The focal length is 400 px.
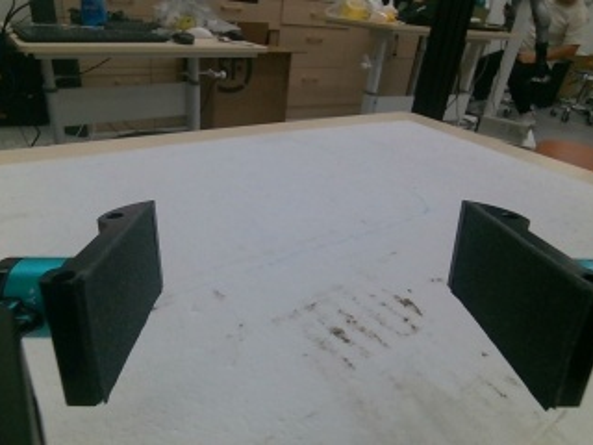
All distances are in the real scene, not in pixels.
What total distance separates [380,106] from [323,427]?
216.1cm

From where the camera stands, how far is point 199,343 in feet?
0.554

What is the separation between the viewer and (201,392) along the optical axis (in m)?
0.149

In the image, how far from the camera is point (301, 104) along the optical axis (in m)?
3.045

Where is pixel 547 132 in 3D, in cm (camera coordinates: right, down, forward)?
(214.3, -77.0, 356.7)

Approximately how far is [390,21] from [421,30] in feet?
0.629

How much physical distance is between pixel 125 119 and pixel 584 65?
4.924m

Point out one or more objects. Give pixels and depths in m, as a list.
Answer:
- chair (580,65): 4.465 m
- keyboard (95,32): 1.224 m

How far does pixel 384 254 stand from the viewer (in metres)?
0.248

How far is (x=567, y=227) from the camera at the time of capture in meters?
0.314

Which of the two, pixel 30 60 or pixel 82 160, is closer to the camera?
pixel 82 160

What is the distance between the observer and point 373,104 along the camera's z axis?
6.994 ft

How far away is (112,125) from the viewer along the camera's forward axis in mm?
2233

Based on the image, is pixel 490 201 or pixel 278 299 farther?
pixel 490 201

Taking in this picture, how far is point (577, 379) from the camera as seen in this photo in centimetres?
7.3

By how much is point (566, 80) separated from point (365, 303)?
5.332 meters

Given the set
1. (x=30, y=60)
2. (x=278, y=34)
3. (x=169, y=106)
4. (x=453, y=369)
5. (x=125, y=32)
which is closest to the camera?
(x=453, y=369)

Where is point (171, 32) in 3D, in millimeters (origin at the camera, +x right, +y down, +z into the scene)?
(-462, -700, 1450)
